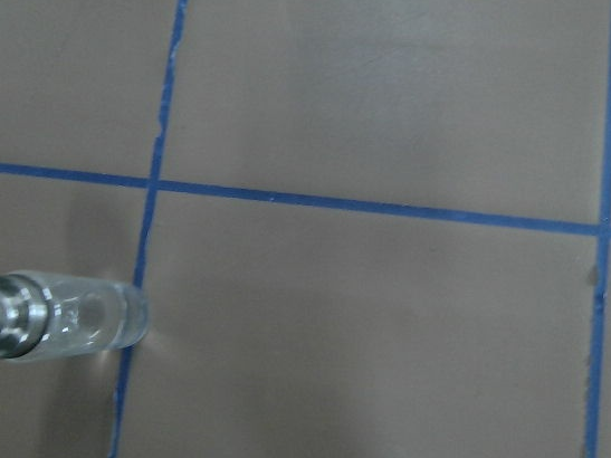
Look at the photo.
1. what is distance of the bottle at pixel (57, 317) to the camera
33.4 centimetres
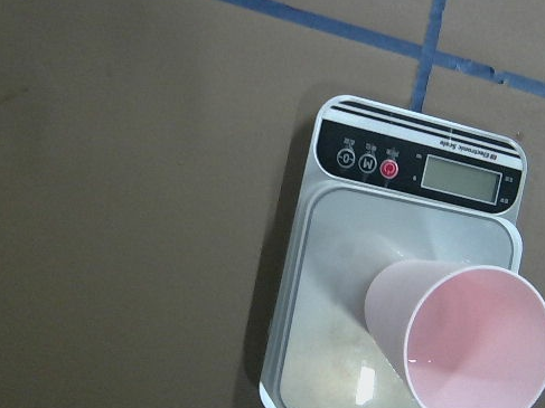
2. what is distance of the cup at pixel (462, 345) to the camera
31.6 centimetres
